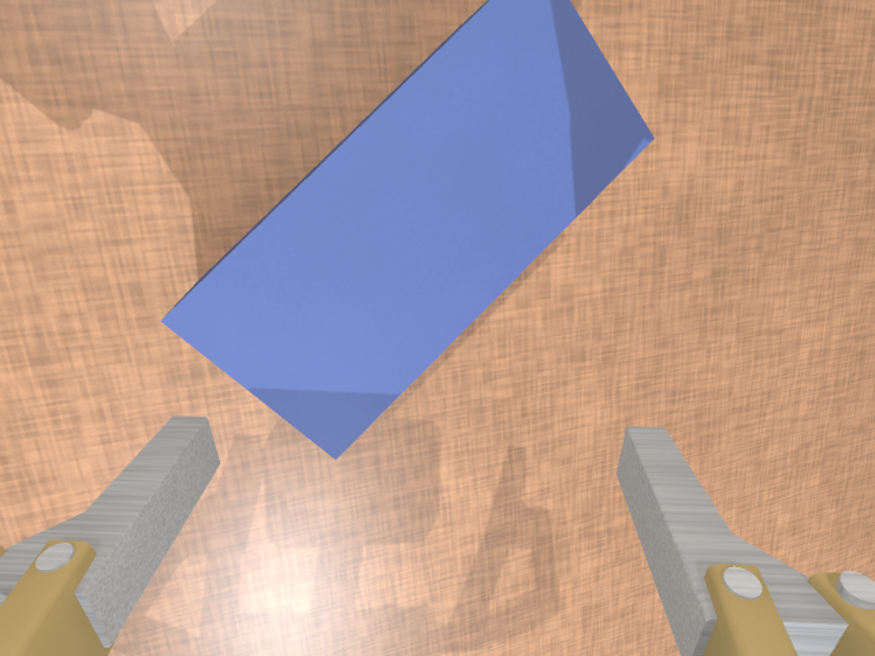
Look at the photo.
How far to the side of the end effector does pixel column 770, row 264 lie? Answer: 0.134m right
From the wrist camera, does pixel column 323, row 226 show up left or right of the gripper? Answer: Left
How far past the fingertips, in the pointing direction, is the block? Answer: Approximately 0.026m
Is pixel column 144, row 44 still farther away than 0.03m along the line the tool tip is pointing? Answer: Yes
State the up/down offset of the block from the gripper's pointing line in the tool frame. Answer: 0.040m up
To aim at pixel column 144, row 44, where should the TCP go, across and up or down? Answer: 0.074m left, 0.073m up
How far forward of the tool tip is pixel column 323, row 226, along the tool axis? Answer: Approximately 0.019m
